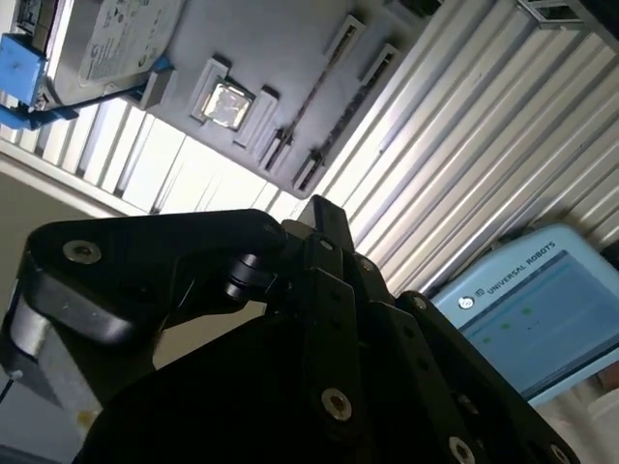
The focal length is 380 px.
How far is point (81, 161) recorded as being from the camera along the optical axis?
371 millimetres

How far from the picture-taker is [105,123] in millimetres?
353

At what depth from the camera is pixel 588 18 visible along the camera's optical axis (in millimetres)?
195

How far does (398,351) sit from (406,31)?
298 mm

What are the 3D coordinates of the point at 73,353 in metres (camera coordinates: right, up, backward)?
(-0.040, -0.021, -0.065)

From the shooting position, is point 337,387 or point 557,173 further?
point 557,173

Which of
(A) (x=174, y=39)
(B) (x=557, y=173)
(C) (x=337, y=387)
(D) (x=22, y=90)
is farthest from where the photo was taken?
(B) (x=557, y=173)

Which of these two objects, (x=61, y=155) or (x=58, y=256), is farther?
(x=61, y=155)

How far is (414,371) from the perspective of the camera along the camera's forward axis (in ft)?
0.251

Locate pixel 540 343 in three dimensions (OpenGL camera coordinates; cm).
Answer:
(26.9, -13.1, -44.0)

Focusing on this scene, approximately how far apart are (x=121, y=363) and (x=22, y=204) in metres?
0.425

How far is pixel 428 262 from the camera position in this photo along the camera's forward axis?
0.424 m

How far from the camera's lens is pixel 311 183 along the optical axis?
13.64 inches

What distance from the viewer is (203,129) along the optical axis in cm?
34.4

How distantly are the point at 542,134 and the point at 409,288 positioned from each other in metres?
0.206

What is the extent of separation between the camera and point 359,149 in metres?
0.361

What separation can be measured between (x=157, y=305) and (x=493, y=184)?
378 mm

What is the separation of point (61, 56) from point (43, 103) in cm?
2.9

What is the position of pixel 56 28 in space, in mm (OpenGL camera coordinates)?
(-119, 96, -179)

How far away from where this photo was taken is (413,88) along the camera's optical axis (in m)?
0.335

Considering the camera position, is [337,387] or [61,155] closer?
[337,387]

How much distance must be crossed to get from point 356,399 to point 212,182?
1.117 ft

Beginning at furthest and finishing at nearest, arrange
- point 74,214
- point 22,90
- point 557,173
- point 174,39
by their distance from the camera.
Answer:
point 74,214 → point 557,173 → point 174,39 → point 22,90
